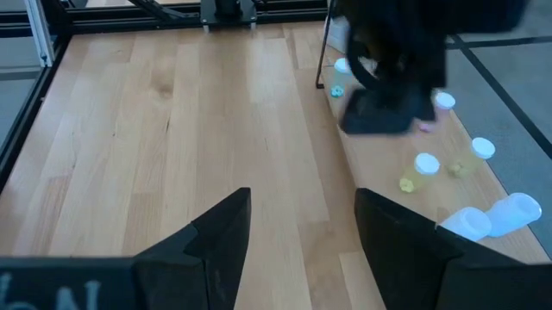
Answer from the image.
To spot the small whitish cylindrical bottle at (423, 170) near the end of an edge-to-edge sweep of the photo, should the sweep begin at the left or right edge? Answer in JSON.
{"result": "left"}
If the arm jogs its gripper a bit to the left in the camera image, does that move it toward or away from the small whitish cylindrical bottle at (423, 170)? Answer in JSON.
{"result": "away from"}
